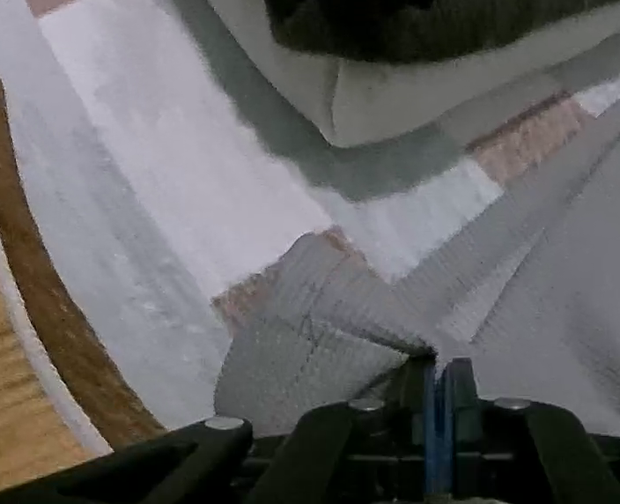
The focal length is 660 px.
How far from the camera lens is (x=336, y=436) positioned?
0.09 m

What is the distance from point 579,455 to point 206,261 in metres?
0.17

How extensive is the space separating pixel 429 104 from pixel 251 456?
6.30 inches

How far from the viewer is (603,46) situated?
0.971 ft

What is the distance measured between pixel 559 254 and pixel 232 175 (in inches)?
5.11

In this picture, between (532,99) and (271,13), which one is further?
(532,99)

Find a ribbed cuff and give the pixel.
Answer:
[302,337]

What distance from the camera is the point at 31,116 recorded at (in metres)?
0.26

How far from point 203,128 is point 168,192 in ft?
0.11

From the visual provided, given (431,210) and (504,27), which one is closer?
(504,27)

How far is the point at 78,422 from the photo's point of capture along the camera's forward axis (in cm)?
19.0

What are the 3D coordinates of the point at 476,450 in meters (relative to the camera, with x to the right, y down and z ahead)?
(0.025, 0.032, 0.098)

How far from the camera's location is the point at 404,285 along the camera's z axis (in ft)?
0.75

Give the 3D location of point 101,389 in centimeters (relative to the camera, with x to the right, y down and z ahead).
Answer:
(-6.9, 4.5, 20.1)

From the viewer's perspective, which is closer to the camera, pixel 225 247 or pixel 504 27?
pixel 504 27

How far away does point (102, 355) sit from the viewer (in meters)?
0.21

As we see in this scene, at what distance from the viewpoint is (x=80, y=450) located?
0.19 m

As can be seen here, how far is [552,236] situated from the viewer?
242 millimetres
